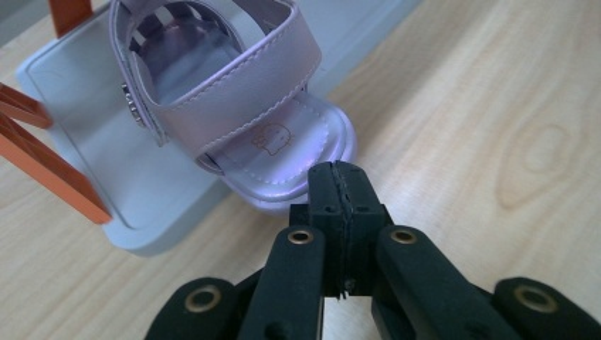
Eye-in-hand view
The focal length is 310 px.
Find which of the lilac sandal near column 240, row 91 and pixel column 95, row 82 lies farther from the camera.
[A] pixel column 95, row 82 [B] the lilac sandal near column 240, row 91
A
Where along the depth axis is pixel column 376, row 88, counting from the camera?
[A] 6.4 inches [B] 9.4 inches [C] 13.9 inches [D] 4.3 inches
A
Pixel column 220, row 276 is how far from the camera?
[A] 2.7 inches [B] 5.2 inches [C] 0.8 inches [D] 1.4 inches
B
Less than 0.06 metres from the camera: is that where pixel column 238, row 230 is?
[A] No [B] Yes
A
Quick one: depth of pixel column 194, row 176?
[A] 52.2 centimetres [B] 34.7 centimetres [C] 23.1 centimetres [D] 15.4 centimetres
D
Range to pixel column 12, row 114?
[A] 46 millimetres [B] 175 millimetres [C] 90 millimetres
B
